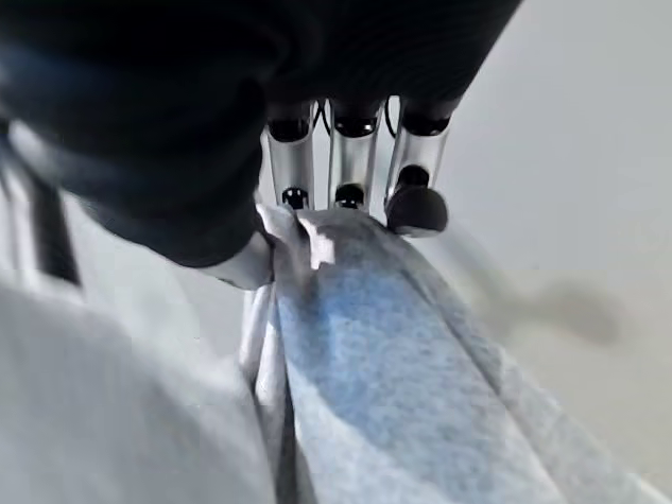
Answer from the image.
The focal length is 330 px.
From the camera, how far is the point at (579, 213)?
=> The depth is 35.3 cm.
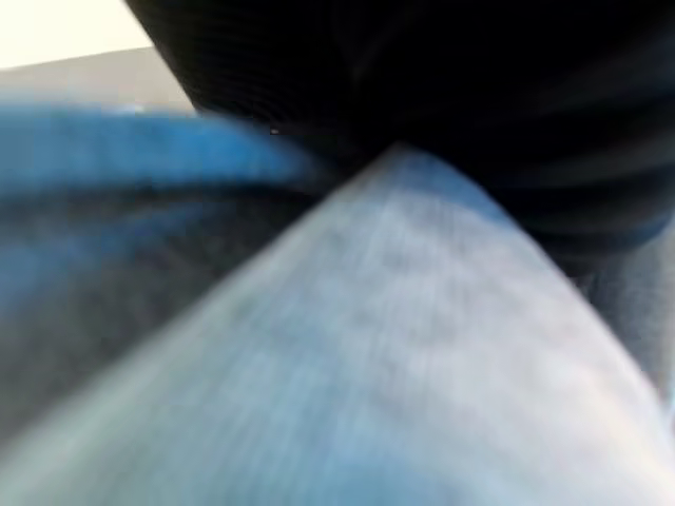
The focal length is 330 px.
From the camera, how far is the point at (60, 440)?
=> The depth is 6.4 cm.
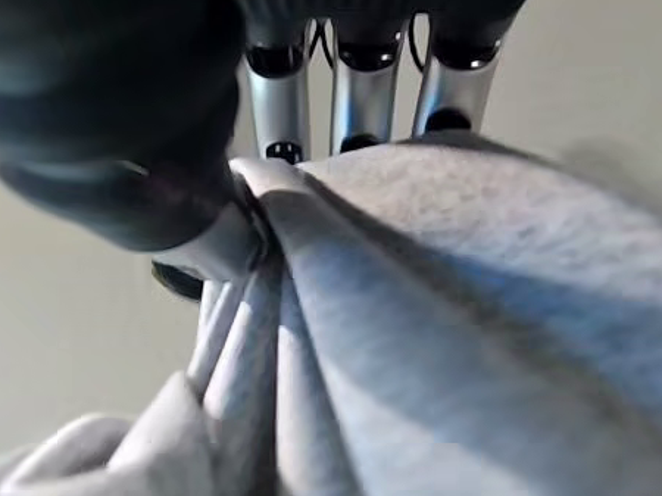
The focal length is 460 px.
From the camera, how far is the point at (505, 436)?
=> The depth is 6.3 cm.
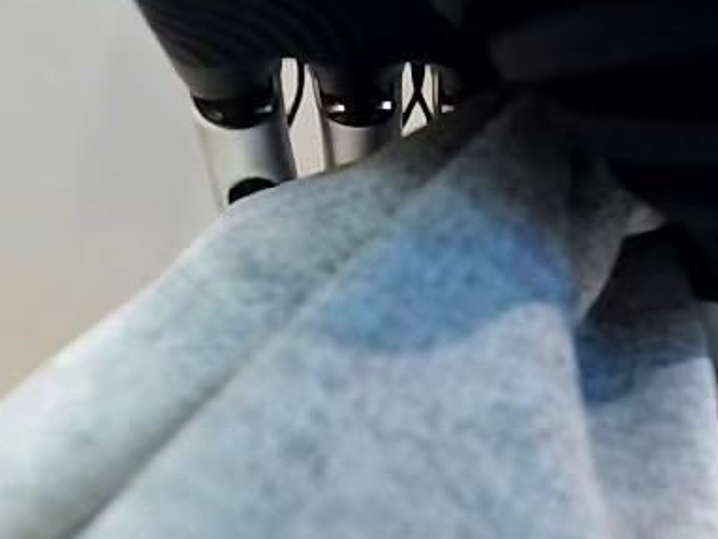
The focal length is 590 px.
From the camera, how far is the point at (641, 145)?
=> The depth is 6.8 cm.
